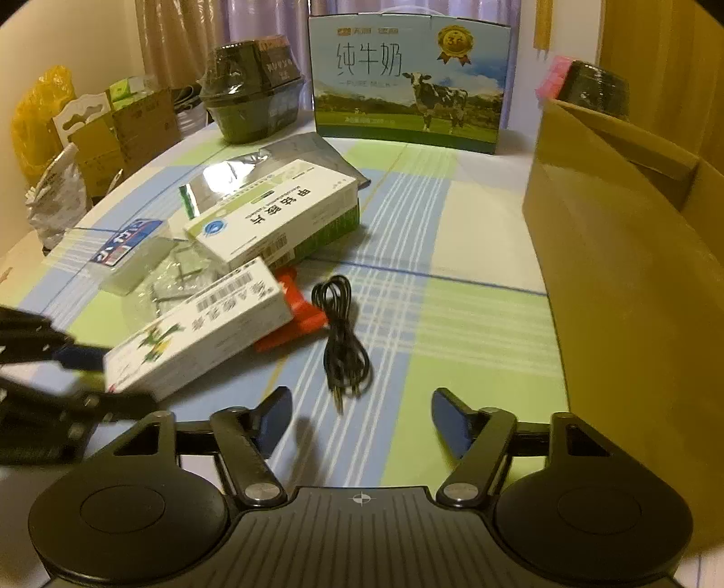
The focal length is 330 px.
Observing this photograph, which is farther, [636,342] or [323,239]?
[323,239]

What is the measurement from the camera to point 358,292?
0.805 feet

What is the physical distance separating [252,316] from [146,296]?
0.474 feet

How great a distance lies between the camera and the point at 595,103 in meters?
0.28

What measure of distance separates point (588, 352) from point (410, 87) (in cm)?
40.3

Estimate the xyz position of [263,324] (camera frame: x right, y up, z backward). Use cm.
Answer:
(-5.5, -0.6, -18.8)

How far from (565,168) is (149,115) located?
1.32m

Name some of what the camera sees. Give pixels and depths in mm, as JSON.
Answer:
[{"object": "red packet", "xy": [298, 319], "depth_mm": 205}]

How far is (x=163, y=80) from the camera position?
128.3 cm

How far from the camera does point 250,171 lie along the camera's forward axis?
28.0cm

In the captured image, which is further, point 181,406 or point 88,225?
point 88,225

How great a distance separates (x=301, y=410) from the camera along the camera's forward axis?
0.18 metres

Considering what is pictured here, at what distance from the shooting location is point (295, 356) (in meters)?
0.21

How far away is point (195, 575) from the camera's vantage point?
3.2cm

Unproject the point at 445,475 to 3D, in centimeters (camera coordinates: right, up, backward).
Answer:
(4.3, -8.1, -15.3)

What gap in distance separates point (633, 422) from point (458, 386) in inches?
4.11

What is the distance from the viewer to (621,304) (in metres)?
0.12

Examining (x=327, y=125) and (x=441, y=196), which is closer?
(x=441, y=196)
